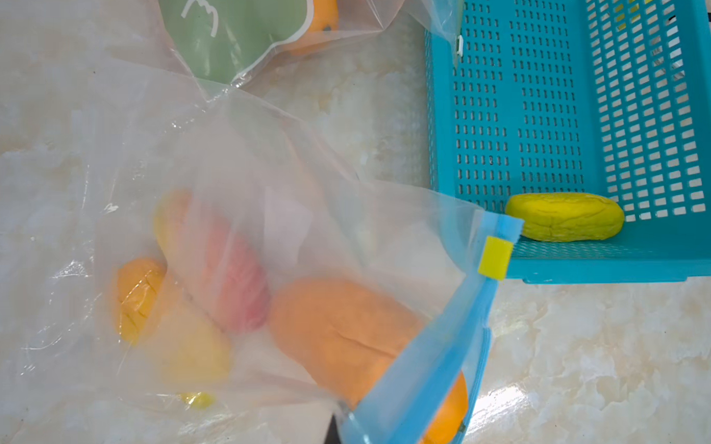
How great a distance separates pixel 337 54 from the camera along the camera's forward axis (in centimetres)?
35.3

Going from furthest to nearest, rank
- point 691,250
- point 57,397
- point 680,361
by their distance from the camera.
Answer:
point 680,361, point 691,250, point 57,397

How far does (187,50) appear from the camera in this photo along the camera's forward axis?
0.246 meters

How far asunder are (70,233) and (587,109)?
1.716 feet

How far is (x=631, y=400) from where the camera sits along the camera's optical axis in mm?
361

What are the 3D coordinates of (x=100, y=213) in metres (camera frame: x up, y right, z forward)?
(0.007, -0.215, 0.296)

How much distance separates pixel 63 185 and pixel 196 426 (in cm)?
21.8

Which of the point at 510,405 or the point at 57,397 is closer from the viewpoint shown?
the point at 57,397

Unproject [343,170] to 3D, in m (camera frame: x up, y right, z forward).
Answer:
(0.046, -0.011, 0.333)

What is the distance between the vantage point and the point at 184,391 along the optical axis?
11.15 inches

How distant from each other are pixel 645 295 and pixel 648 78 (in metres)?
0.214

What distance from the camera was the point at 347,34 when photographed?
291 mm

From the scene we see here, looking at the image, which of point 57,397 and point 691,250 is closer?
point 57,397

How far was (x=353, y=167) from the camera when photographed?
339 millimetres

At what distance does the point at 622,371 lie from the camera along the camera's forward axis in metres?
0.364

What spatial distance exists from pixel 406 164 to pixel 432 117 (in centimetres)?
10.2

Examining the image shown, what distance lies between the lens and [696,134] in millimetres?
308

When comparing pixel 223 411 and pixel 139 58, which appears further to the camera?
pixel 139 58

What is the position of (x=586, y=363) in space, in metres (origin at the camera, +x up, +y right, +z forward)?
(-0.136, 0.237, 0.358)

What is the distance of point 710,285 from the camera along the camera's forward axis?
15.70 inches

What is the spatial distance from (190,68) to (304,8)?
9.3 centimetres

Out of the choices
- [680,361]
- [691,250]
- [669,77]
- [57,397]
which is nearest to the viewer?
[57,397]

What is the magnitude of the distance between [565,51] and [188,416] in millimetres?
515
